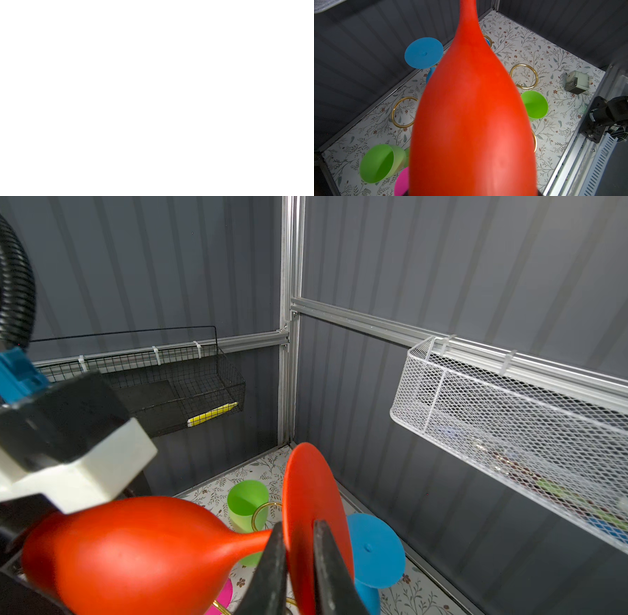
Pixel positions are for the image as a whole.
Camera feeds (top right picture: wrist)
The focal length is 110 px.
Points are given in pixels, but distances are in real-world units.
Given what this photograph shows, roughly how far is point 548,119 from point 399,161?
0.556 meters

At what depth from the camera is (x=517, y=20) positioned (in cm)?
74.1

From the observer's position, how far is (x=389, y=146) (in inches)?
11.63

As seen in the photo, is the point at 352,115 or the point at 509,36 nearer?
the point at 352,115

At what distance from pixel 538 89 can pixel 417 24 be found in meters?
0.608

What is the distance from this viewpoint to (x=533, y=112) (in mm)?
369

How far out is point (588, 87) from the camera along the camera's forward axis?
0.454 meters

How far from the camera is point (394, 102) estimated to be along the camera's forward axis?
51.2 centimetres

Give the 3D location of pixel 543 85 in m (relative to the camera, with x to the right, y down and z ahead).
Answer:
(0.345, -0.056, 0.524)

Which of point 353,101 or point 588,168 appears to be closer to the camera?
point 588,168

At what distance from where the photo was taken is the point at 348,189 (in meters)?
0.395

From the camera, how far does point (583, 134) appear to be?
44.0 cm

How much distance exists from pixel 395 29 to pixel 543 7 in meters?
0.739

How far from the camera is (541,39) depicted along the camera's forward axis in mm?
628

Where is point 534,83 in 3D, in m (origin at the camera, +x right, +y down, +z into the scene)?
(0.305, -0.066, 0.531)

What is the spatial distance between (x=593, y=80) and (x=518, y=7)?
0.555 m

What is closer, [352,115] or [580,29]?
[352,115]
